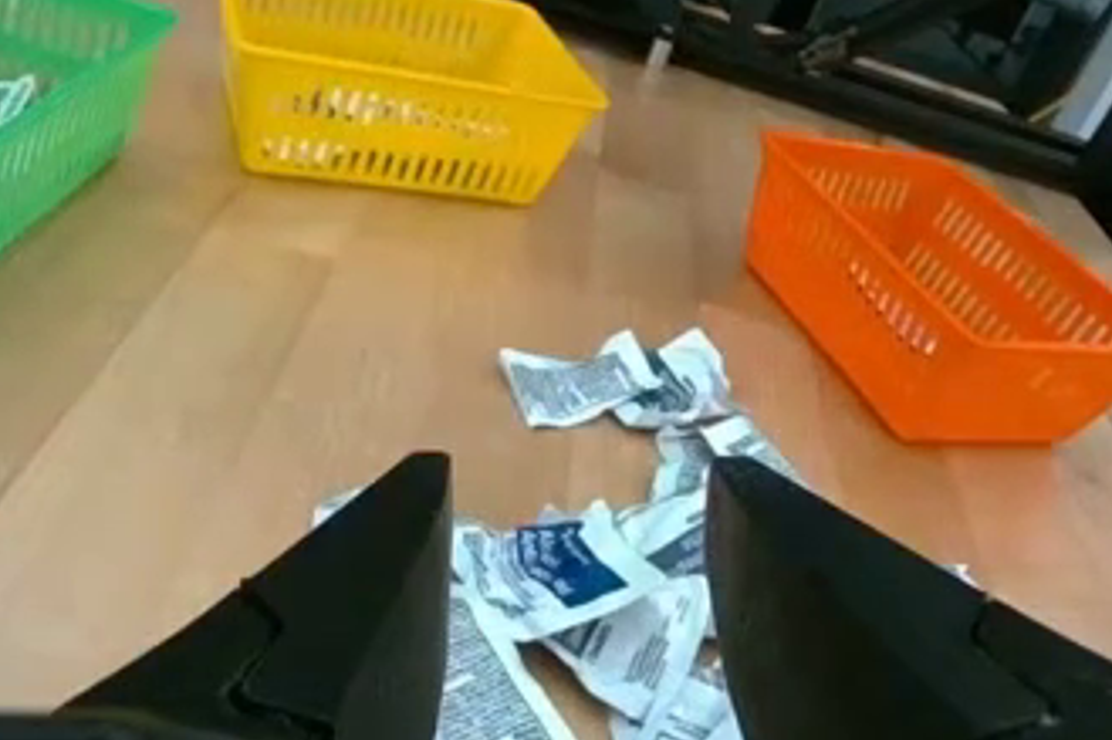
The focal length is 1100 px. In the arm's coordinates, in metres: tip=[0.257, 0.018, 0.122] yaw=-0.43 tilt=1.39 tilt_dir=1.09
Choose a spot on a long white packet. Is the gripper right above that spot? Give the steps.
Long white packet: pixel (549, 576)
Where the gripper would land: below the picture
Gap right in the picture ≈ 0.047 m
Gap up in the picture ≈ 0.123 m
Picture right, in the arm's axes = (cos(yaw), sin(yaw)) = (cos(-0.43), sin(-0.43)) = (0.909, -0.417)
Picture up, in the arm's axes = (-sin(yaw), cos(yaw)) = (0.417, 0.909)
Move = gap right · picture right + gap up · picture up = 0.047 · (0.909, -0.417) + 0.123 · (0.417, 0.909) = (0.094, 0.092) m
New position = tip + move = (0.257, 0.018) + (0.094, 0.092) = (0.351, 0.110) m
Distance to move = √(0.094² + 0.092²) = 0.132 m
Lined up (within 0.02 m)? 0.132 ≥ 0.02, so no
